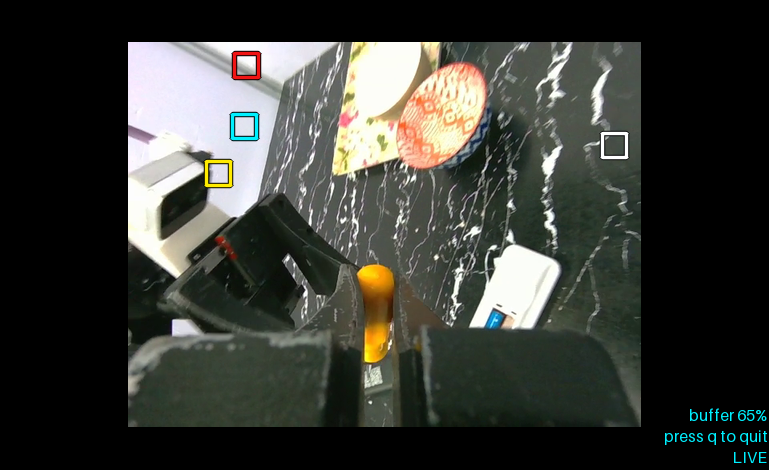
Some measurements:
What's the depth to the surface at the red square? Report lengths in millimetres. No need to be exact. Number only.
804
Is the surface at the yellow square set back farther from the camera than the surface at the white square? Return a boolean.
true
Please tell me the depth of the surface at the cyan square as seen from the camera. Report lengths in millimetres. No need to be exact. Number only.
818
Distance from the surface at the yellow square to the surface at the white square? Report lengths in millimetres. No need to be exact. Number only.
805
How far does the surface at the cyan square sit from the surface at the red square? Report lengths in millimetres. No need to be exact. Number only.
155
